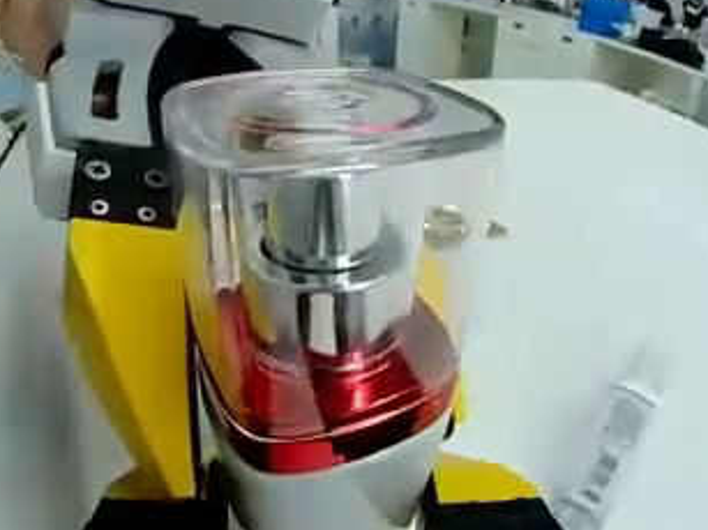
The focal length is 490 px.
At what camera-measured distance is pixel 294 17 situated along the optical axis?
142mm

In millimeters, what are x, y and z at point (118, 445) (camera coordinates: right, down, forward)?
(-106, 84, 193)

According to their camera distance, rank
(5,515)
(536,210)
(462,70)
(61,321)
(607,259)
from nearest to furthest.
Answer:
(5,515) < (61,321) < (607,259) < (536,210) < (462,70)

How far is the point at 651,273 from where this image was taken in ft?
1.10

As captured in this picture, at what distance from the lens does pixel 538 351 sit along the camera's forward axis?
262 mm

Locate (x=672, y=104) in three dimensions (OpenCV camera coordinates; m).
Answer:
(1.687, -0.811, 2.065)

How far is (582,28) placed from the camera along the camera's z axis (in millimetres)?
2318

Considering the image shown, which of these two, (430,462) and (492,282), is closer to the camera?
(430,462)

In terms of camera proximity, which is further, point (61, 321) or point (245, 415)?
point (61, 321)

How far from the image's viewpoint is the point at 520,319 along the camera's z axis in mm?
286

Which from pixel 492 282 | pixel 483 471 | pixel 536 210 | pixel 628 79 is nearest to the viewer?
pixel 483 471

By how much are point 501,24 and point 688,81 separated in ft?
4.03

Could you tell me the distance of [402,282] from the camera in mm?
63

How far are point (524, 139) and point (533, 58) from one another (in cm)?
239.1

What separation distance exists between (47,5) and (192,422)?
17.1cm

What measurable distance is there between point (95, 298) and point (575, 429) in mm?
220

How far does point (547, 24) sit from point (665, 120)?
80.59 inches

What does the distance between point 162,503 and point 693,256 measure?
1.445ft

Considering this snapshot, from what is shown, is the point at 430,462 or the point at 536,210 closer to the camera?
the point at 430,462

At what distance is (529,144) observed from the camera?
0.56 meters

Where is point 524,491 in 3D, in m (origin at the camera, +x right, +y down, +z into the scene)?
(0.034, 0.045, 0.084)

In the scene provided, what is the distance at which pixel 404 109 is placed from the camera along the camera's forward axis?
0.07 meters

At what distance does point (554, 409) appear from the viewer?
0.23m
